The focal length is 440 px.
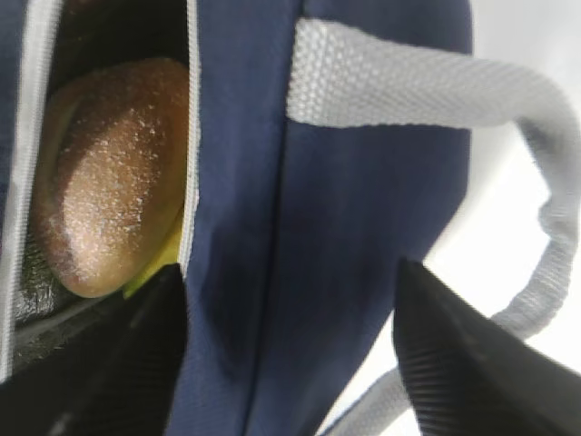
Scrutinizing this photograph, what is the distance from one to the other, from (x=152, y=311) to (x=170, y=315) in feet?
0.037

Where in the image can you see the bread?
(110, 173)

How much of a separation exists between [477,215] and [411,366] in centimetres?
16.2

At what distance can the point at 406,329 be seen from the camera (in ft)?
0.356

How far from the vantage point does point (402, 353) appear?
0.112m

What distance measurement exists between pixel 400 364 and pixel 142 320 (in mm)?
65

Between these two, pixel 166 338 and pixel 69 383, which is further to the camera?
pixel 166 338

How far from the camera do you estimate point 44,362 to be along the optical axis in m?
0.076

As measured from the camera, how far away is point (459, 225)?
25.3 cm

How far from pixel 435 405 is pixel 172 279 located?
0.212 ft

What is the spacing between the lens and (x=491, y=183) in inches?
9.47

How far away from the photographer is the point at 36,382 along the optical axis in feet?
0.226

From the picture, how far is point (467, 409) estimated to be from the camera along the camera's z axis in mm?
76

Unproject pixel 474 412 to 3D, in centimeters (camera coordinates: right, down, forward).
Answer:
(3.0, 3.5, 7.4)

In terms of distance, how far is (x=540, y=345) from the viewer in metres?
0.238

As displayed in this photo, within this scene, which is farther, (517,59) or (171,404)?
(517,59)

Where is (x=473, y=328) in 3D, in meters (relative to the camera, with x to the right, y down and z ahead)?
(0.034, 0.024, 0.085)
